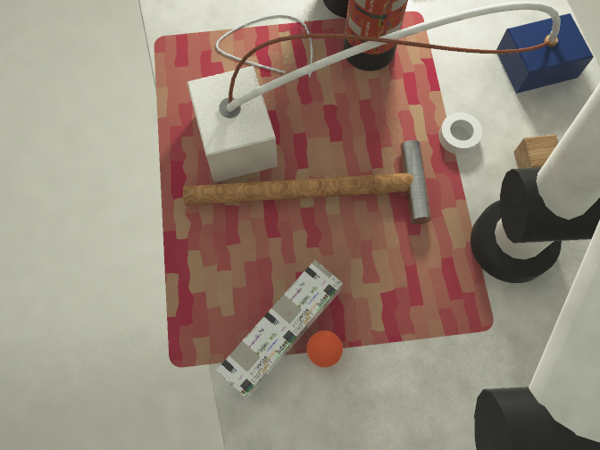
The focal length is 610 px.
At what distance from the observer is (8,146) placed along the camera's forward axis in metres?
1.772

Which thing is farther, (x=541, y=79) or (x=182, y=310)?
(x=541, y=79)

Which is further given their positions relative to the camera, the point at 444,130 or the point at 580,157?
the point at 444,130

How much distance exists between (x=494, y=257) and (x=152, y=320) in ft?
3.519

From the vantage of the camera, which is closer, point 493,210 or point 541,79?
point 493,210

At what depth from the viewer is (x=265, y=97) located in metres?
0.871

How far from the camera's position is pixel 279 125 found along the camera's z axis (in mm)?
856

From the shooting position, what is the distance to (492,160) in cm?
84.0

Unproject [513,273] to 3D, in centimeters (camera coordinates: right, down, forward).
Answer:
(26.0, 5.9, 75.0)

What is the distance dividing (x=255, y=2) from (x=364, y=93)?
0.225m

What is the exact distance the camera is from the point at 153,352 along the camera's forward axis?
5.161ft

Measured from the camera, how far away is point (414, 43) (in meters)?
0.703

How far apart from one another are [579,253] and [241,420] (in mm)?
476

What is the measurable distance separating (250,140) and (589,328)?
48.0cm

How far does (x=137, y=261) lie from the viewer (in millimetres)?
1656

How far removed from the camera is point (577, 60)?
83.4 centimetres

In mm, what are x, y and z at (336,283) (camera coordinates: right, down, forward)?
(43, 70, 737)
